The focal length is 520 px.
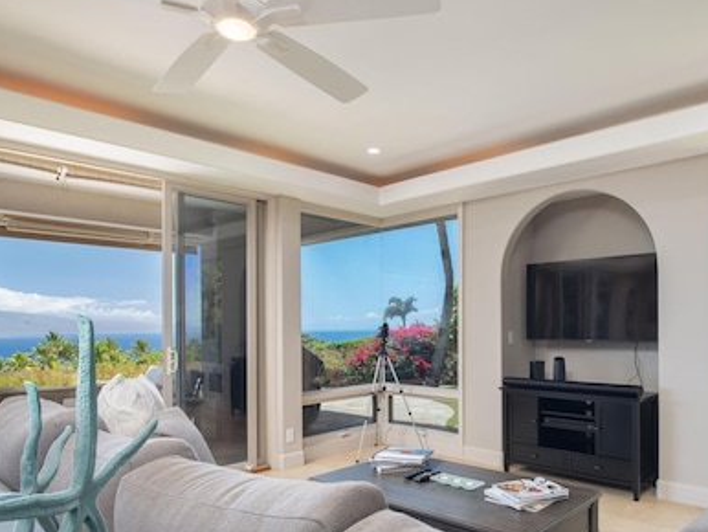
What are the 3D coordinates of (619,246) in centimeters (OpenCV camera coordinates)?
(242, -17, 443)

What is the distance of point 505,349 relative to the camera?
4.70m

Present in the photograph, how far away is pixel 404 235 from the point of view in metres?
5.89

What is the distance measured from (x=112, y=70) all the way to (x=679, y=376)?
429 centimetres

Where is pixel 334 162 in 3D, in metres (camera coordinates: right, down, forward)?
(-0.13, -0.94, 5.10)

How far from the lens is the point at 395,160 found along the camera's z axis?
16.3ft

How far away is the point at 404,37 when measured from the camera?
287 centimetres

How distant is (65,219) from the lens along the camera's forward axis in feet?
19.3

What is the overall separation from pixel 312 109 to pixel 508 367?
9.33 feet

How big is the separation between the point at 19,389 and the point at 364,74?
15.0 ft

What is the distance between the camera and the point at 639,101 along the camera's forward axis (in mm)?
3401

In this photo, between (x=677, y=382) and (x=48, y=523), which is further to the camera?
(x=677, y=382)

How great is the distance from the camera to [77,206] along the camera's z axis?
19.6ft

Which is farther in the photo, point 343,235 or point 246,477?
point 343,235

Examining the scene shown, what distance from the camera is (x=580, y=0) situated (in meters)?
2.46

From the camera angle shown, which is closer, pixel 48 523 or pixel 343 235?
pixel 48 523

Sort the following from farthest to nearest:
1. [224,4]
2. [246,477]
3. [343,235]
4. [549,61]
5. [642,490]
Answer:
[343,235], [642,490], [549,61], [224,4], [246,477]

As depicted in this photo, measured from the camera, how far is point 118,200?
6169 mm

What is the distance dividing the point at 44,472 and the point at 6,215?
5773 mm

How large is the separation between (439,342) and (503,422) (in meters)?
1.28

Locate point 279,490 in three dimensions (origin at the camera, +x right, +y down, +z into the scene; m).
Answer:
(-0.13, 0.40, 0.89)

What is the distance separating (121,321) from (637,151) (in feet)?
17.5

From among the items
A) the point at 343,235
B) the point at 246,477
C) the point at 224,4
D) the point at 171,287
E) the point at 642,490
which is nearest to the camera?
the point at 246,477
